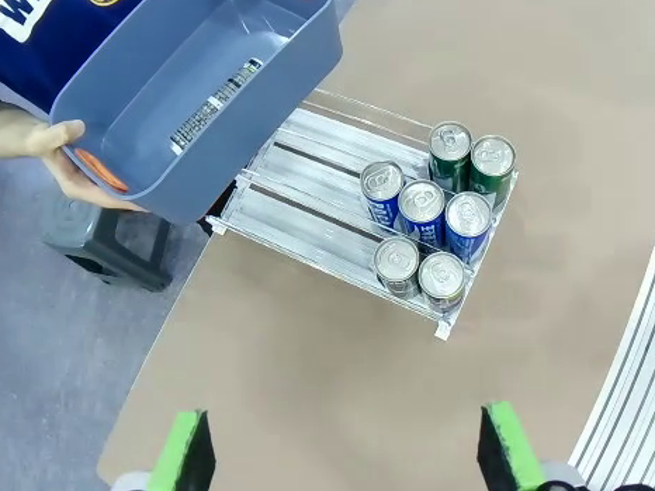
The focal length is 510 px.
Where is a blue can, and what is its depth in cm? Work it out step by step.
Pixel: (420, 201)
Endpoints: (401, 213), (443, 213)
Size in the image = 443 - 401 = 42 px
True size ~ 4.6 cm
Distance = focal length * true size / size in the image = 510 * 4.6 / 42 = 55.9 cm
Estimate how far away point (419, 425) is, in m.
0.62
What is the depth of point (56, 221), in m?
1.40
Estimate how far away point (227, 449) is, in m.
0.66
